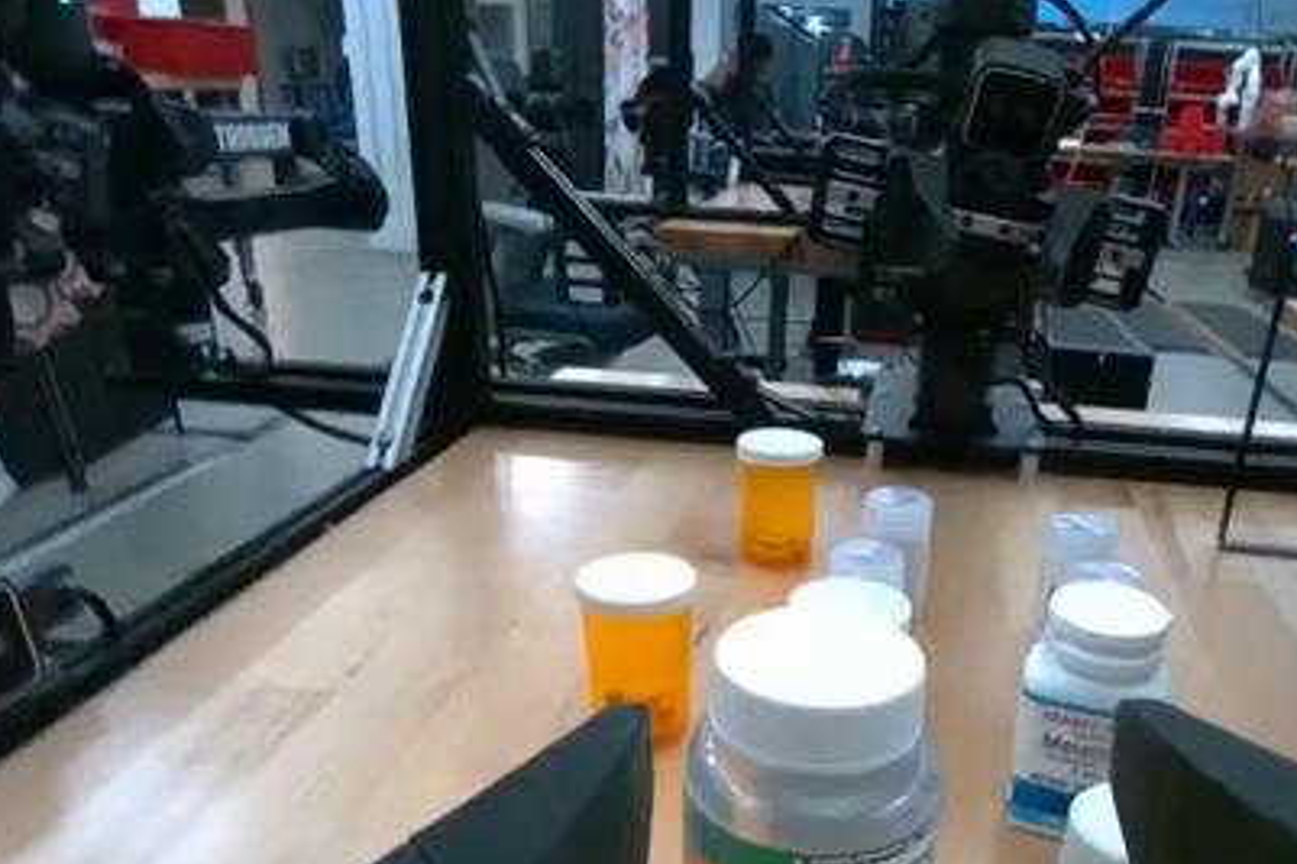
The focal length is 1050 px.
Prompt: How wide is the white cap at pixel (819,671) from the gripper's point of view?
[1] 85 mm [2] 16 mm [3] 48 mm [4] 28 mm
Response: [3] 48 mm

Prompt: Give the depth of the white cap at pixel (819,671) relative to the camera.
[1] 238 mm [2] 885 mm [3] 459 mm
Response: [1] 238 mm

